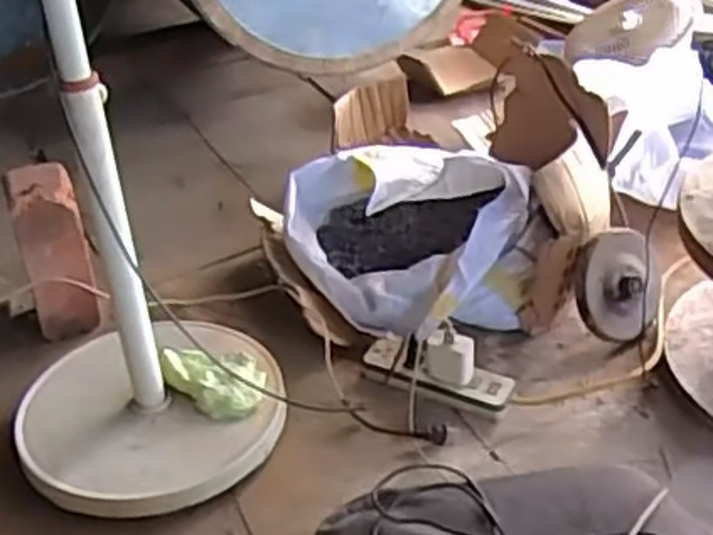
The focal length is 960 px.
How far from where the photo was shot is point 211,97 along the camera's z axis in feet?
6.573

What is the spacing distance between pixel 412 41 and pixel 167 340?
908mm

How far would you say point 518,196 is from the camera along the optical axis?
130.1cm

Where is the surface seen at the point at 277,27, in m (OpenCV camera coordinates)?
(-0.145, -0.437, 1.750)

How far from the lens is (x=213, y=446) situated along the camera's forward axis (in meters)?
1.126

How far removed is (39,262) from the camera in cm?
129.0

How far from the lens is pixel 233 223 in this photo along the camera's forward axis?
1602 mm

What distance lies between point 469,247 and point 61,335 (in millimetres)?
586

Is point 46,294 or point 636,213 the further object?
point 636,213

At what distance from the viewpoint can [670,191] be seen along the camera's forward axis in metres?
1.495

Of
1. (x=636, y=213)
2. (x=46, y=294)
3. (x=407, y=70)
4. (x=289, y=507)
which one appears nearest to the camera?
(x=289, y=507)

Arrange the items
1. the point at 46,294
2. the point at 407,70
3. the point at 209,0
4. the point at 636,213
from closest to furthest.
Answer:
1. the point at 46,294
2. the point at 636,213
3. the point at 209,0
4. the point at 407,70

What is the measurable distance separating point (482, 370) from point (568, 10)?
1236mm

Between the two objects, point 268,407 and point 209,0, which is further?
point 209,0

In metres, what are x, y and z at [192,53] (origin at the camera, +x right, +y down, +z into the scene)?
(-0.359, -0.470, 2.105)

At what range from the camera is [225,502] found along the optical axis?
1088mm

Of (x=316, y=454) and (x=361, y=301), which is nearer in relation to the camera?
(x=316, y=454)

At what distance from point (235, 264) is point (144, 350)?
322 mm

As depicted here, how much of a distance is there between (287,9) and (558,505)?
1.207 meters

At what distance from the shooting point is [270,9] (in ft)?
5.637

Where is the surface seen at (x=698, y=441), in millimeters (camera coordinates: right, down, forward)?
(402, 204, 1128)

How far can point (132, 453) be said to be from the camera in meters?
1.119

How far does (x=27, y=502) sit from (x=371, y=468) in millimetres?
405
